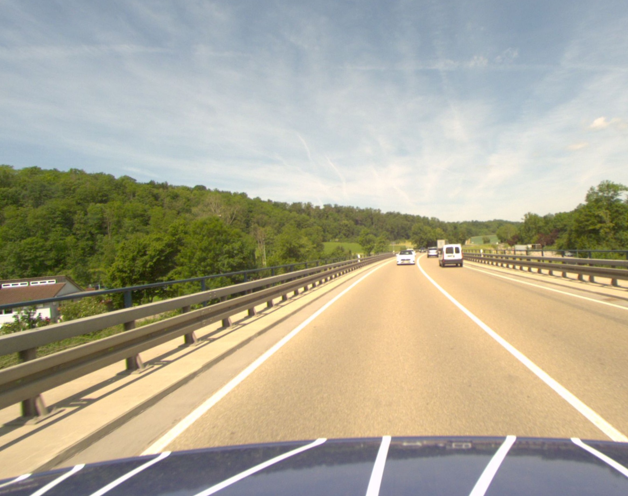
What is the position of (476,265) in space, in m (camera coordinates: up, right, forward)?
(-1.38, 12.77, 26.94)

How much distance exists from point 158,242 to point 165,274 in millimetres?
5689

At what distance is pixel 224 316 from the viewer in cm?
731

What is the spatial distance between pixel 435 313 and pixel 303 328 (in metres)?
3.33

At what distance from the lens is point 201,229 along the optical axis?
51.3m

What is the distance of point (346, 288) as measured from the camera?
635 inches

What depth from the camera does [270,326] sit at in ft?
27.9

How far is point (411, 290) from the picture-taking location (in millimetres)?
14120

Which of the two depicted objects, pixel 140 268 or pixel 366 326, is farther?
pixel 140 268

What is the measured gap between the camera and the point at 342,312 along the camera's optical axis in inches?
394

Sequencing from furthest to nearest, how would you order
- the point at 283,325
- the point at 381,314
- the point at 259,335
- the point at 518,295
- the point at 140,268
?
the point at 140,268
the point at 518,295
the point at 381,314
the point at 283,325
the point at 259,335

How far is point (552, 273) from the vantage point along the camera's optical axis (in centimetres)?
1433

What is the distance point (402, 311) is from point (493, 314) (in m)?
2.37

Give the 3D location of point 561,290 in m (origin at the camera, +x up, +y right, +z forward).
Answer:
(-1.47, 8.68, 11.44)

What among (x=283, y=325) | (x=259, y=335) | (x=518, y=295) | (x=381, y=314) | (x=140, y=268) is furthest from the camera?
(x=140, y=268)

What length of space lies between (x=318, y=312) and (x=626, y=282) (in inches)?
340

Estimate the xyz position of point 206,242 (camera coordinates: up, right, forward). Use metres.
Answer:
(0.70, -12.54, 48.81)

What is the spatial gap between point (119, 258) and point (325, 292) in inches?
2514

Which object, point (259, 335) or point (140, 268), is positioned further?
point (140, 268)

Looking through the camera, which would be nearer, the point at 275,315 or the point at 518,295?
the point at 275,315

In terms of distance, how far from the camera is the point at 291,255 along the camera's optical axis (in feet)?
233

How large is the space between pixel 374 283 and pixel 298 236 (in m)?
54.5

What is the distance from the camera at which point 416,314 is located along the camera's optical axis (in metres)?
8.98
